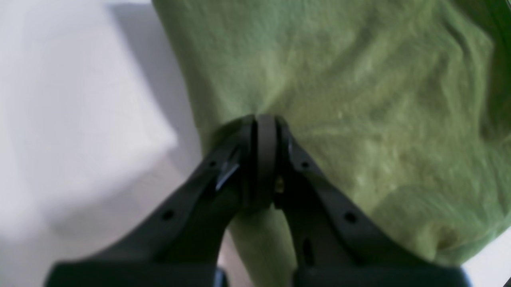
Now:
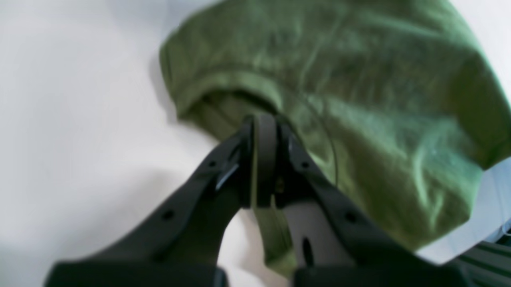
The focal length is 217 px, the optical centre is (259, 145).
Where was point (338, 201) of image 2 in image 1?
on the gripper
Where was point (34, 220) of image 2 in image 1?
out of view
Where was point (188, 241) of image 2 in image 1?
on the gripper
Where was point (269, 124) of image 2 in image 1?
on the gripper
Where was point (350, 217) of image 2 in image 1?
on the gripper
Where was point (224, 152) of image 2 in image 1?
on the gripper
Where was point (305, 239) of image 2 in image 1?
on the gripper
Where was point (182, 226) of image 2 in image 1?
on the gripper
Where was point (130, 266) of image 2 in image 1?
on the gripper
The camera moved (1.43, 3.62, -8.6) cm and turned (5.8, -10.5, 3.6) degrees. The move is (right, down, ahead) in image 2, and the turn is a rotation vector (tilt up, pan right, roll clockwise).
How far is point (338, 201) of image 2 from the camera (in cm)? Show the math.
In image 1: it moves with the camera, so can't triangulate
Estimated depth ≈ 6.9 cm
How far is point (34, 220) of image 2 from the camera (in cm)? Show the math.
In image 1: out of view, so can't triangulate
Estimated depth ≈ 19.6 cm
